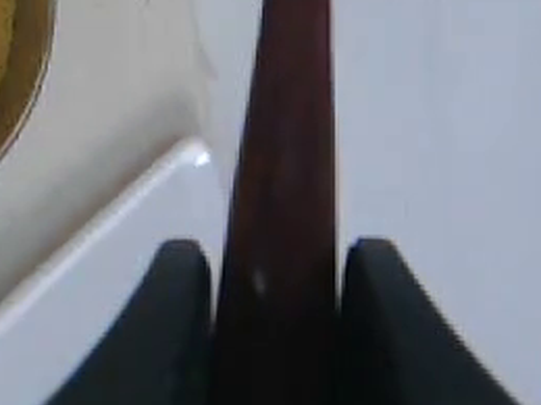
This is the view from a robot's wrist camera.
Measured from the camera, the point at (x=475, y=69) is 54.6 cm away.
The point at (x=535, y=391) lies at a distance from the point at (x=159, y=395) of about 55.9 cm.
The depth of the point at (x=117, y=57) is 55.1 cm.
